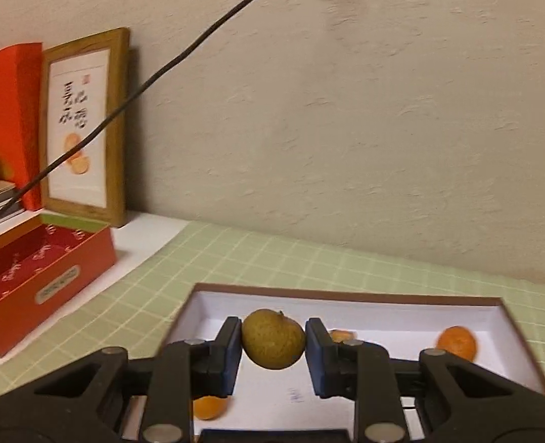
In this picture, how far from the camera is the point at (425, 23)?
A: 72.5 centimeters
B: 40.7 centimeters
-> B
How far from the camera would you say the point at (297, 272) is?
A: 47.3 centimeters
B: 24.6 centimeters
-> A
checking depth order, the point at (162, 109) or the point at (534, 398) nearer the camera?
A: the point at (534, 398)
B: the point at (162, 109)
-> A
So how far is the point at (534, 398) from the point at (246, 137)?
A: 36.6 centimeters
B: 24.9 centimeters
C: 53.9 centimeters
D: 79.2 centimeters
-> C
